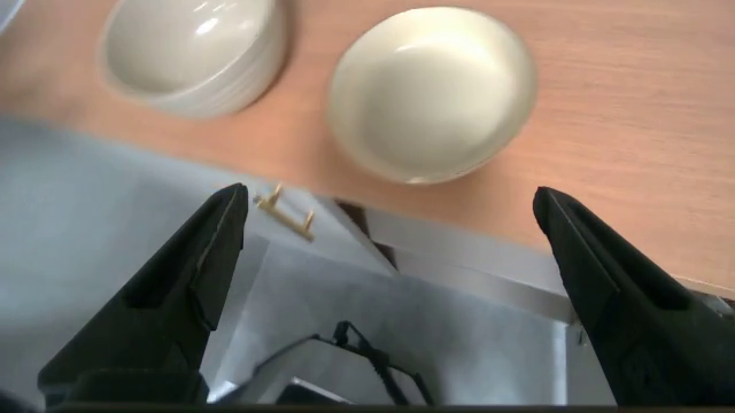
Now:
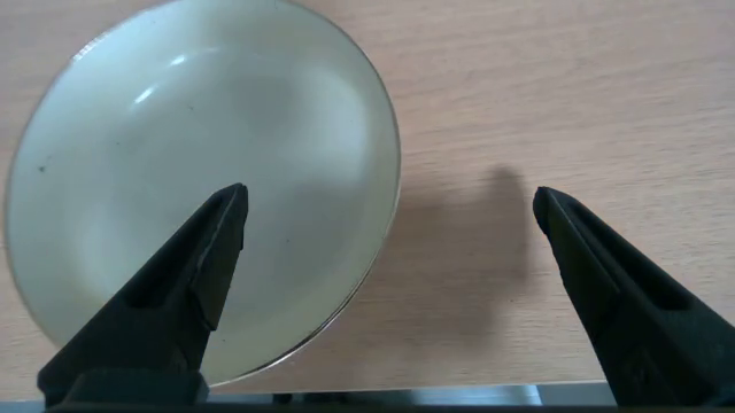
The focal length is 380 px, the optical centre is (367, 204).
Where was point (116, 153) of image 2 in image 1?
[365, 77]
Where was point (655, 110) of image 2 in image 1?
[701, 135]
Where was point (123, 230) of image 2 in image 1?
[360, 116]
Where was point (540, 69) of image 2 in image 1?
[633, 93]
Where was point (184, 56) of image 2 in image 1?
[420, 35]
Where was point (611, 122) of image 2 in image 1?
[668, 134]
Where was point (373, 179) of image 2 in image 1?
[506, 126]
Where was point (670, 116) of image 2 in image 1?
[710, 140]
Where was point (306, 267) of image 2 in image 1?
[453, 160]
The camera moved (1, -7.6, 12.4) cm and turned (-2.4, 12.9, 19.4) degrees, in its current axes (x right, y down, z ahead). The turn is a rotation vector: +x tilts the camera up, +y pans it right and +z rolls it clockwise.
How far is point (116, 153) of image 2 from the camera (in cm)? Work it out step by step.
In image 1: (365, 77)
Lens distortion: small
With the camera's turn undone = (365, 77) rotated by (2.4, -12.9, -19.4) degrees = (231, 77)
Shift in x = 231 - 116 = 115 px
Pixels from centre = 231 - 367 = -136 px
Depth = (focal length * move right - pixels from centre * move ahead) / shift = (380 * 1 - (-136) * 12.4) / 115 = (380 - (-1686.4)) / 115 = 2066.4 / 115 = 18.0 cm
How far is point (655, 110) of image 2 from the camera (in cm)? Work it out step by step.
In image 1: (701, 135)
Lens distortion: small
With the camera's turn undone = (701, 135) rotated by (2.4, -12.9, -19.4) degrees = (540, 49)
Shift in x = 540 - 655 = -115 px
Pixels from centre = 540 - 367 = 173 px
Depth = (focal length * move right - pixels from centre * move ahead) / shift = (380 * 1 - 173 * 12.4) / (-115) = (380 - 2145.2) / (-115) = -1765.2 / (-115) = 15.3 cm
